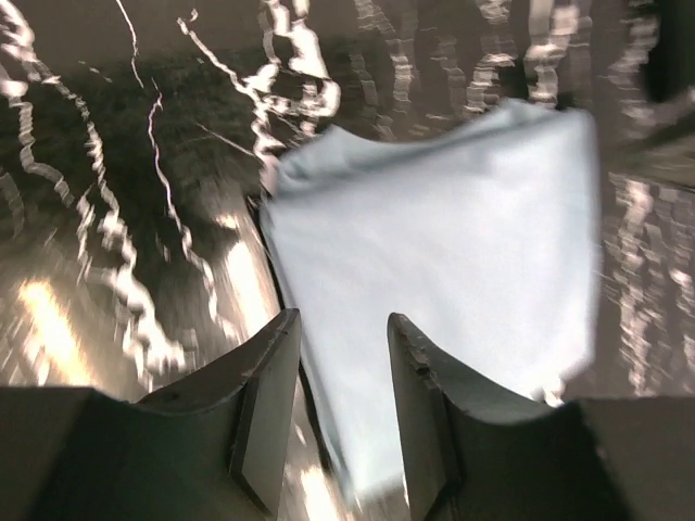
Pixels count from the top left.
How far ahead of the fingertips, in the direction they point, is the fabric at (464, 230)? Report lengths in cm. 11.2
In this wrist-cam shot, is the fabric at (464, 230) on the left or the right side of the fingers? right
